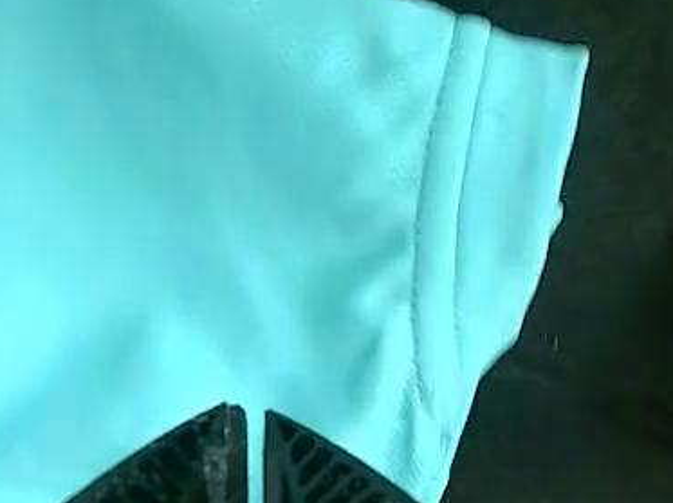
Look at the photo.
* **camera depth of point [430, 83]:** 19 cm
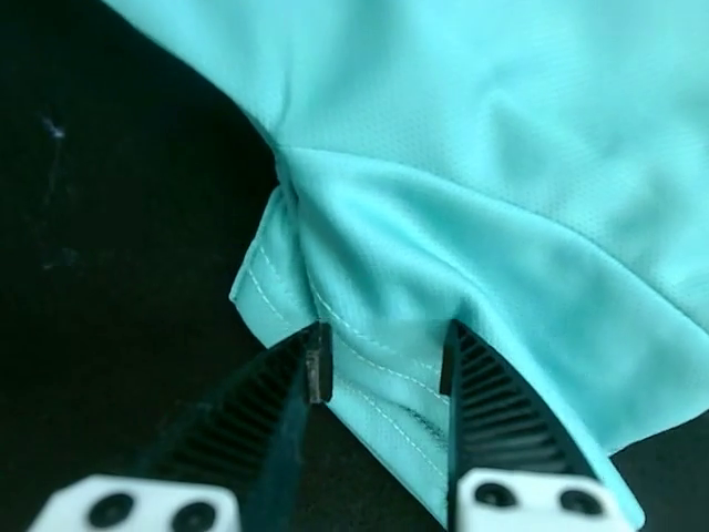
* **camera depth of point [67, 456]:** 15 cm
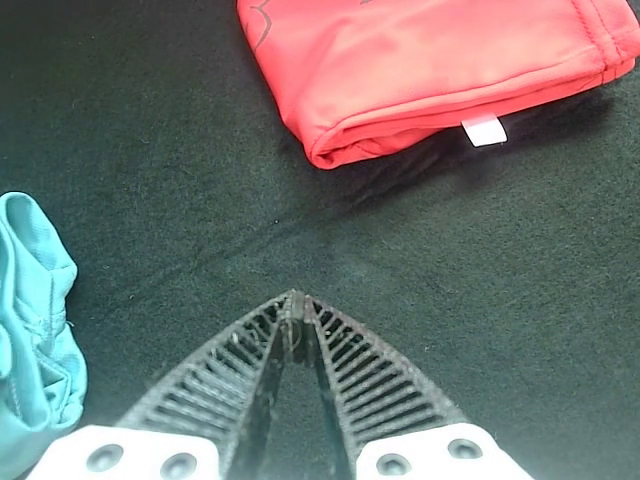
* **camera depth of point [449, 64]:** 19 cm
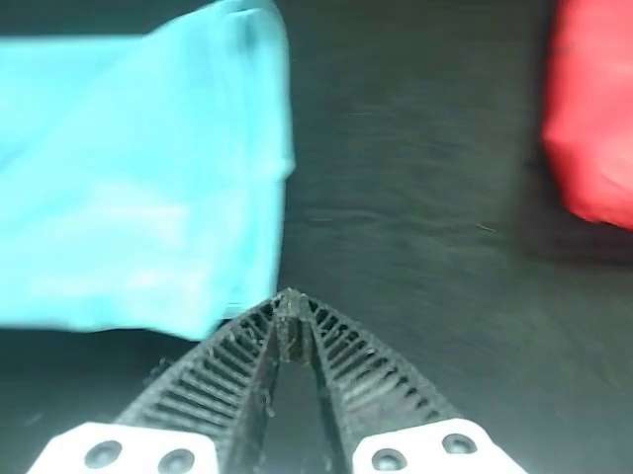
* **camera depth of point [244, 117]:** 21 cm
